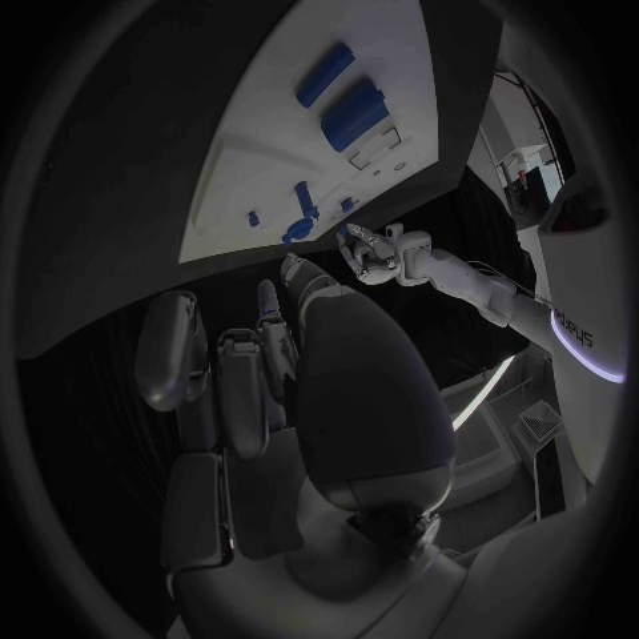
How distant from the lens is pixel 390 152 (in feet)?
0.699

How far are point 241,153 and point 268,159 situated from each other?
0.101 feet

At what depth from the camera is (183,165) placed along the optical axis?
4.51 inches

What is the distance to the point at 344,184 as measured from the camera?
27.4cm

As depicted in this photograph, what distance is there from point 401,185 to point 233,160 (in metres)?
0.409

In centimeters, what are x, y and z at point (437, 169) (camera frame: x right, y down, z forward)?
(30.7, -29.9, 32.8)

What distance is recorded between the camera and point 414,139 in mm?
193

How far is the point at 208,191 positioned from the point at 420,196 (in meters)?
0.639

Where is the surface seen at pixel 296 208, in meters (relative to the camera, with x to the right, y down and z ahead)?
(-0.032, -0.149, 0.282)

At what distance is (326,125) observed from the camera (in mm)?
128

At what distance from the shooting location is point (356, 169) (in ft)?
0.785

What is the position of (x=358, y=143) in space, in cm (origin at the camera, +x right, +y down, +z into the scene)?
(5.1, -16.3, 16.7)

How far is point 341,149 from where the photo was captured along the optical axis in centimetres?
14.5

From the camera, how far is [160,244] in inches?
7.29

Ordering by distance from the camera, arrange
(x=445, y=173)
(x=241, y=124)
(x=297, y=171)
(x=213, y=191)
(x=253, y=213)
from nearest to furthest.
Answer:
(x=241, y=124), (x=213, y=191), (x=297, y=171), (x=253, y=213), (x=445, y=173)

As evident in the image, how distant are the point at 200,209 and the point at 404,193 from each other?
0.511 metres

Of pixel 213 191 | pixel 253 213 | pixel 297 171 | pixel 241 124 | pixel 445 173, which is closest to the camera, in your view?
pixel 241 124

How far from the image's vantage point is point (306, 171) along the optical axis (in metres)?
0.189

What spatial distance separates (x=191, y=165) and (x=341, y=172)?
203 mm

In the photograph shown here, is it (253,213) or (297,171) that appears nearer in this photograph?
(297,171)

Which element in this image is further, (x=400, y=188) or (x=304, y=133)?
(x=400, y=188)

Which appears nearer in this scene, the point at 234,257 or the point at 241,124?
the point at 241,124

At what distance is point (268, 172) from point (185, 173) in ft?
0.278
